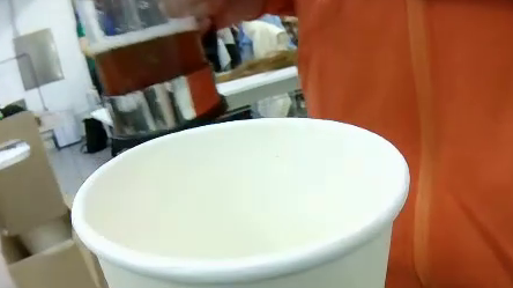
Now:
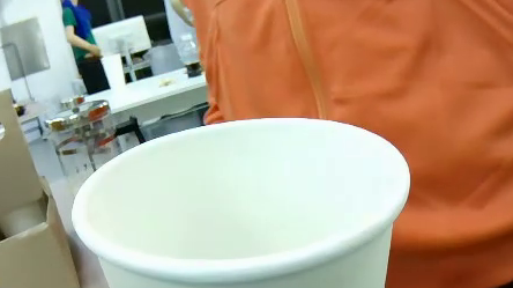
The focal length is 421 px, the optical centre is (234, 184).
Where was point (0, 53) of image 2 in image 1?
[14, 64]
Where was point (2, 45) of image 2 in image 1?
[16, 56]
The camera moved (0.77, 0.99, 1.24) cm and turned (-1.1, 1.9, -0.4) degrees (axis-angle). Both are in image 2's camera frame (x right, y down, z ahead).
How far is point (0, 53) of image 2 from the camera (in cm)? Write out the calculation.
In image 1: (14, 64)
Lens distortion: too large to triangulate
Depth by eye ≈ 521.9 cm
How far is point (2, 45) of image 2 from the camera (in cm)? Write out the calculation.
In image 1: (16, 56)
Lens distortion: too large to triangulate
Depth by eye ≈ 520.2 cm
